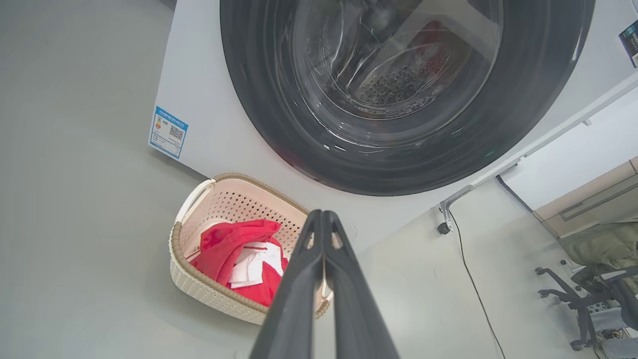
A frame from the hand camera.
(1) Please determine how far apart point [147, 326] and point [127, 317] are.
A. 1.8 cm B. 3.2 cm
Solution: B. 3.2 cm
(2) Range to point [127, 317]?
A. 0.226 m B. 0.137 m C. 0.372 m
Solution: C. 0.372 m
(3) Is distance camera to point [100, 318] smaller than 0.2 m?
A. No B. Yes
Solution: A. No
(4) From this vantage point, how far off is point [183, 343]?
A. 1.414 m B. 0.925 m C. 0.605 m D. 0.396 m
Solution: D. 0.396 m
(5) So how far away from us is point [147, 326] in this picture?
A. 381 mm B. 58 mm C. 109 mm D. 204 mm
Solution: A. 381 mm
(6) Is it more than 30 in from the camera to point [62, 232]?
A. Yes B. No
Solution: B. No
